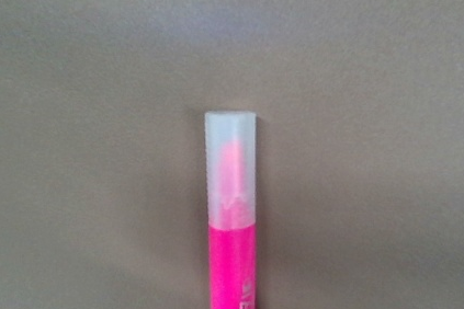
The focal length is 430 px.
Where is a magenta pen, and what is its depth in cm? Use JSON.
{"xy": [232, 276], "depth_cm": 13.3}
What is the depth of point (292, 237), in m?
0.14
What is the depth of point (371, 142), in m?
0.13
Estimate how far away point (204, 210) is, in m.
0.14
